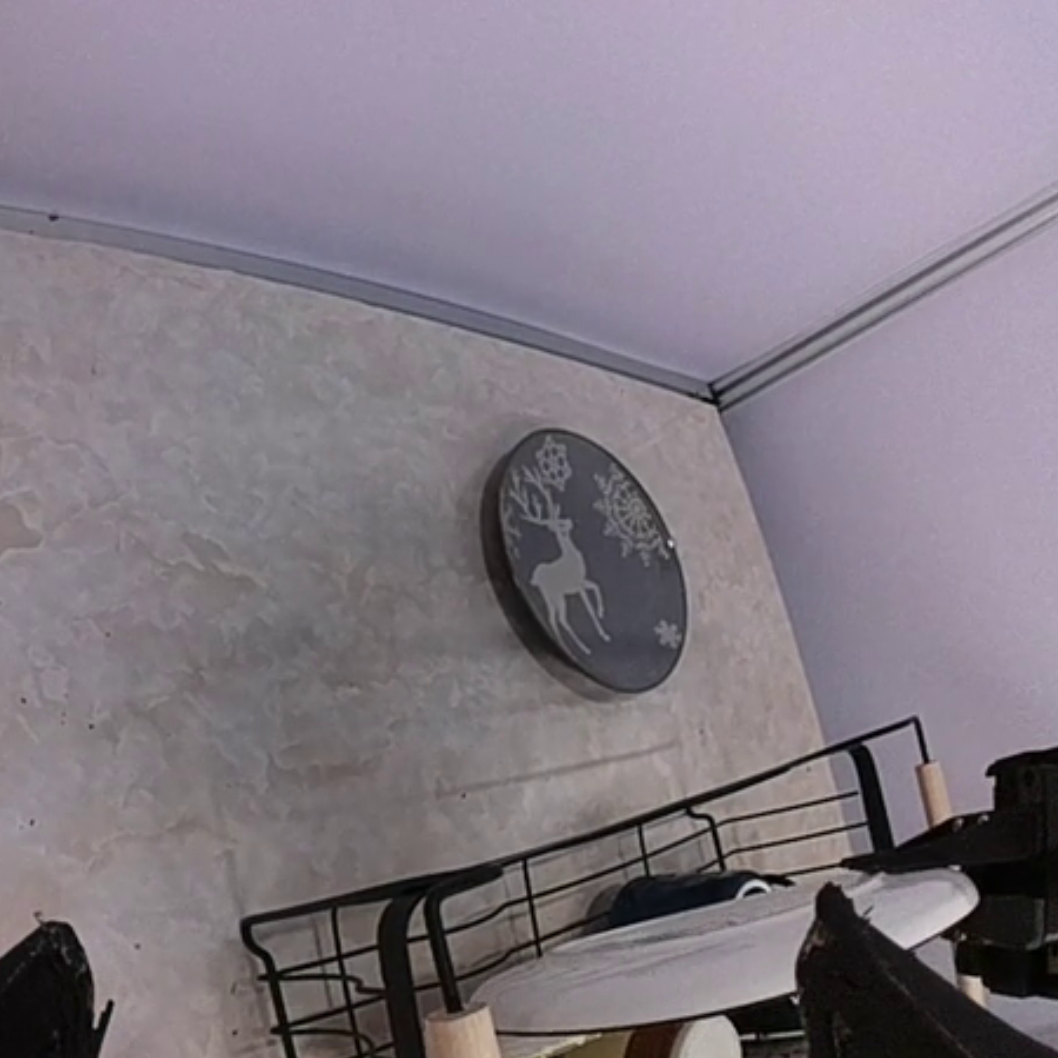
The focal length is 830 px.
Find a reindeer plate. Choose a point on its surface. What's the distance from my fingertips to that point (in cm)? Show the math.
Where the fingertips would meet: at (442, 970), depth ≈ 9.4 cm
Reindeer plate: at (579, 546), depth ≈ 63.3 cm
Forward = object depth - fingertip depth = 63.3 - 9.4 = 53.9 cm
Right of the fingertips ≈ 11.2 cm
Down from the fingertips ≈ -6.0 cm
Total distance = √(forward² + right² + down²) = √(53.9² + 11.2² + (-6.0)²) = 55.4 cm
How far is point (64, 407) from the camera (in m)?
0.408
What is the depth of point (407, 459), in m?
0.559
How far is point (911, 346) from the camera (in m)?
0.808
